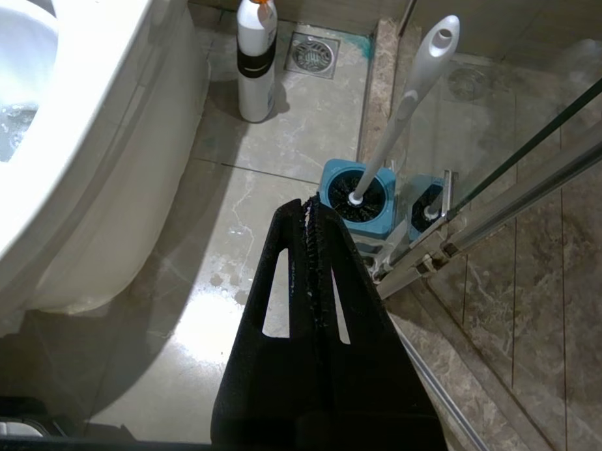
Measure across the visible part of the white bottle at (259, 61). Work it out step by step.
True size ≈ 5.6 cm
Opposite edges: (237, 61), (273, 61)
Size in the image = 273 − 237 = 36 px
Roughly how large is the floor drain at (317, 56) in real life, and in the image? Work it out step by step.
True size ≈ 9.5 cm
Opposite edges: (290, 50), (335, 60)
Size in the image = √((335 − 290)² + (60 − 50)²) = 46 px
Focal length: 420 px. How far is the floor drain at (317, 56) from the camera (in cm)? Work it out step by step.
Distance from the camera = focal length × true size ÷ size in the image = 420 × 9.5 ÷ 46 = 86.7 cm
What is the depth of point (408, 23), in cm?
77.5
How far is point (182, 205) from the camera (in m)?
0.744
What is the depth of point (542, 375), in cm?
64.2
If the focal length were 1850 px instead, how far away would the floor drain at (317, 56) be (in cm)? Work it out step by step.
Distance from the camera = focal length × true size ÷ size in the image = 1850 × 9.5 ÷ 46 = 382.1 cm
